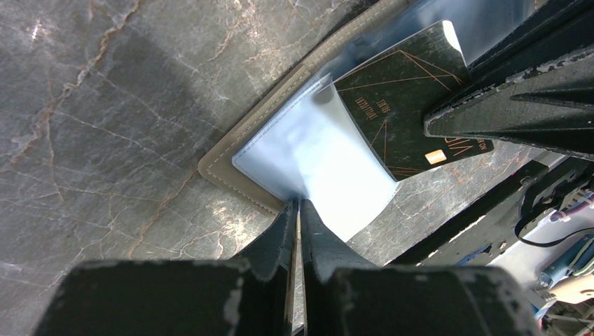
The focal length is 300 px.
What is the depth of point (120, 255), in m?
0.126
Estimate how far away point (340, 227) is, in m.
0.177
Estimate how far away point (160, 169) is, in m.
0.113
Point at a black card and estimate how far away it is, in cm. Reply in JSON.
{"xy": [394, 87], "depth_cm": 12.0}
